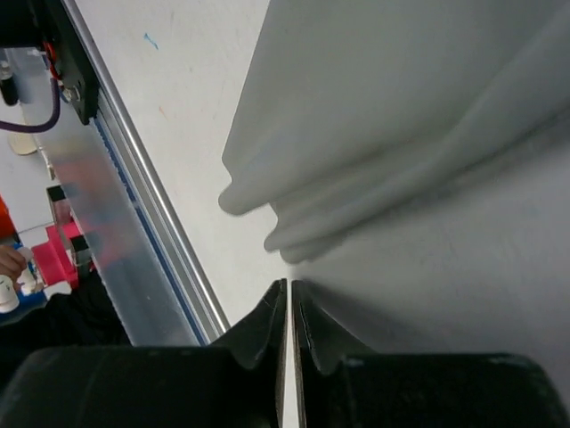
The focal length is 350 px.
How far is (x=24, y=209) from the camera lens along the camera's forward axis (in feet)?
5.850

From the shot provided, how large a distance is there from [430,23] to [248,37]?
2.75 inches

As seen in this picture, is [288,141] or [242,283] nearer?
[288,141]

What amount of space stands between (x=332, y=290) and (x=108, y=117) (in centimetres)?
24.4

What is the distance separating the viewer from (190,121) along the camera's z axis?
18.1cm

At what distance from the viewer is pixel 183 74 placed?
0.554 ft

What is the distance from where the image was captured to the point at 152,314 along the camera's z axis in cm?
41.1

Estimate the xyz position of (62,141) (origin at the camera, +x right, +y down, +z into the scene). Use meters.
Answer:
(-0.320, -0.109, 0.483)

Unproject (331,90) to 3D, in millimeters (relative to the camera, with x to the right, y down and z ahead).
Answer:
(11, -37, 101)

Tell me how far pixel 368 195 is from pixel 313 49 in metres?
0.045

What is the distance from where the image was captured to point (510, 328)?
86 millimetres

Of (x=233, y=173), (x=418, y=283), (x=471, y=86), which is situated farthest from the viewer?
(x=233, y=173)

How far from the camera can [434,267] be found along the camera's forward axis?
97 mm

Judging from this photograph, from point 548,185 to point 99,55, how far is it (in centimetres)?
29.4

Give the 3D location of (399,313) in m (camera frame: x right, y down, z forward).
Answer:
(0.035, 0.030, 0.113)

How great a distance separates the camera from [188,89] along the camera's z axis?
0.557 feet

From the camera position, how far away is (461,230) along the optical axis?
0.285ft

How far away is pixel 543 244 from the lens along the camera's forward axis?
74 mm

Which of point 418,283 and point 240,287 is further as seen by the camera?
point 240,287

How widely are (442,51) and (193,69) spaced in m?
0.119

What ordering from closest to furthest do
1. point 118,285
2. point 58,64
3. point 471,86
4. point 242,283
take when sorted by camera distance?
point 471,86 → point 242,283 → point 58,64 → point 118,285

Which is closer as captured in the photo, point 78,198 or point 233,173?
point 233,173

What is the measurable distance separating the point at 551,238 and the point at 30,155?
225.6 centimetres
